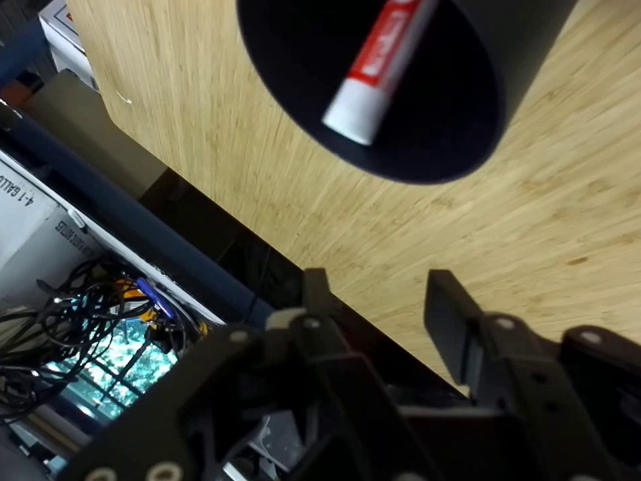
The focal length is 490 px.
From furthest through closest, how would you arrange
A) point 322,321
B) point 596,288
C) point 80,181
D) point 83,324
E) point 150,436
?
point 83,324, point 80,181, point 596,288, point 322,321, point 150,436

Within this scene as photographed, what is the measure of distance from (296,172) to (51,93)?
2.214ft

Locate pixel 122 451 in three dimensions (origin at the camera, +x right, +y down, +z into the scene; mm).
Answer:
(-34, 36, 81)

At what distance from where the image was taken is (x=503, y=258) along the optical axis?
406mm

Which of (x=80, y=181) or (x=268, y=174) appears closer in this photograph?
(x=268, y=174)

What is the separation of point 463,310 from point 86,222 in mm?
840

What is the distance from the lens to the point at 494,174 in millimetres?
331

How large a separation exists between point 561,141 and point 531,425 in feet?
0.768

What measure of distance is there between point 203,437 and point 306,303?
0.056 m

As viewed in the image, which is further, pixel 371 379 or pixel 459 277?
pixel 459 277

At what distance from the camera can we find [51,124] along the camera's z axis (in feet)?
2.930

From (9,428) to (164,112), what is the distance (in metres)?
1.181

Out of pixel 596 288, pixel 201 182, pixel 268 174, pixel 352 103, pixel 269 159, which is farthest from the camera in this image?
pixel 201 182

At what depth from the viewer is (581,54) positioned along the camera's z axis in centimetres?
23.3

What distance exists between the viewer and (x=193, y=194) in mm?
1113

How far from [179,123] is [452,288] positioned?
49.8 cm

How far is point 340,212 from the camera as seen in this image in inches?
20.27

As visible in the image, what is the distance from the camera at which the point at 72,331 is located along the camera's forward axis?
92.2cm

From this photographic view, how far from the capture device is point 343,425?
0.084m

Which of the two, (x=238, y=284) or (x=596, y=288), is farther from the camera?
(x=238, y=284)

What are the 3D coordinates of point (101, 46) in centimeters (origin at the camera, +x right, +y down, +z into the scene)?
(-24.6, -21.8, 53.8)

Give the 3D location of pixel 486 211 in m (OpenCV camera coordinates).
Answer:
(0.121, -0.021, 0.368)

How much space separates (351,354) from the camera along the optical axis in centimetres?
10.6
